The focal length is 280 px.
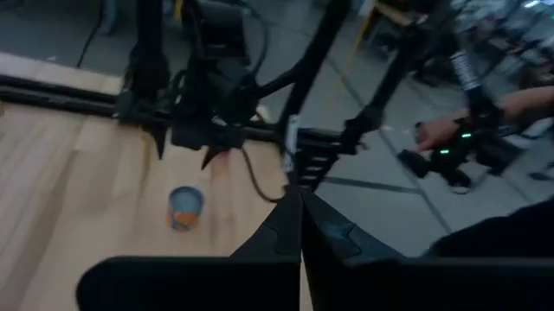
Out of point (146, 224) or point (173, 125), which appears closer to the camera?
point (173, 125)

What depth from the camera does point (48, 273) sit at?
39.7 centimetres

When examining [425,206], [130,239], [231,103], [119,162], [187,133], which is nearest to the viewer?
[231,103]

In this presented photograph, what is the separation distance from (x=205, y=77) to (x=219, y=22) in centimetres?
7.3

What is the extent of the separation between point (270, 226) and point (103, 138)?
0.66 metres

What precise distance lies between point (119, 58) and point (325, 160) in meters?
2.26

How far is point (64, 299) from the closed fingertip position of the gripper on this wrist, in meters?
0.45

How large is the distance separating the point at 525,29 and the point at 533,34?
113 mm

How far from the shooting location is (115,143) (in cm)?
60.9

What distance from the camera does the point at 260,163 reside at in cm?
73.8

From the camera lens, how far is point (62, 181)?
50.2 centimetres

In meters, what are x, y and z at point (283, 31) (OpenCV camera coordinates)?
(0.071, -1.968, 4.342)

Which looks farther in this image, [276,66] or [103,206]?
[276,66]

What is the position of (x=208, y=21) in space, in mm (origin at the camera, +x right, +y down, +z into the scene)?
(-91, -176, 359)

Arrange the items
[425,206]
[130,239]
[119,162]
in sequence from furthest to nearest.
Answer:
[425,206] → [119,162] → [130,239]

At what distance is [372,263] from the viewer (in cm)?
4.8

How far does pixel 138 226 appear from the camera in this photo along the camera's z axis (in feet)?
1.63

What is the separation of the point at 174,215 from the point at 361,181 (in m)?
2.07

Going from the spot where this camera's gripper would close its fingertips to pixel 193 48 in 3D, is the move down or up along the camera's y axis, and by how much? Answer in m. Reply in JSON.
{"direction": "up", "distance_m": 0.167}

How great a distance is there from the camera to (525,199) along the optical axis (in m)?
3.16

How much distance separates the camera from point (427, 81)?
15.926 feet

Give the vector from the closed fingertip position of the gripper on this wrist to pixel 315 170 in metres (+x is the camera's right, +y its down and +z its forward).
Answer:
(0.102, 0.020, 0.753)

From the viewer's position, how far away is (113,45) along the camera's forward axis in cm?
245.3

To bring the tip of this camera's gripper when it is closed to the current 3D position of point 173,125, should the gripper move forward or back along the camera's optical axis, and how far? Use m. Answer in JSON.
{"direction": "forward", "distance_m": 0.305}

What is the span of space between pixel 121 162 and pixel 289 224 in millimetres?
602

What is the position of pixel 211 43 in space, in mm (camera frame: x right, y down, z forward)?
(-89, -152, 371)
